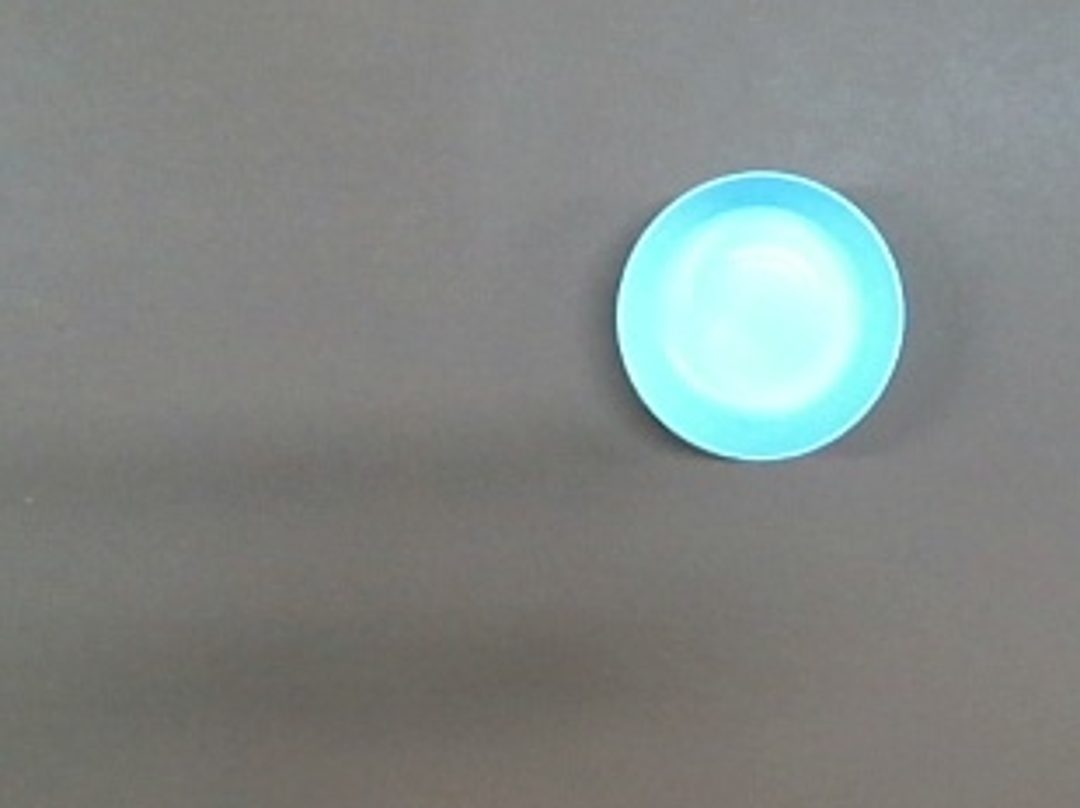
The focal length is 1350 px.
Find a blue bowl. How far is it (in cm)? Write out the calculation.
Location: (757, 304)
Edges: (618, 315), (904, 315)
Apparent size = 904 - 618 = 286 px
Real size ≈ 12.2 cm
Distance = focal length * real size / apparent size = 1350 * 12.2 / 286 = 57.6 cm
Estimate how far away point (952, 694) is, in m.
0.632
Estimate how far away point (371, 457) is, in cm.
62.0
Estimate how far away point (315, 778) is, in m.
0.651
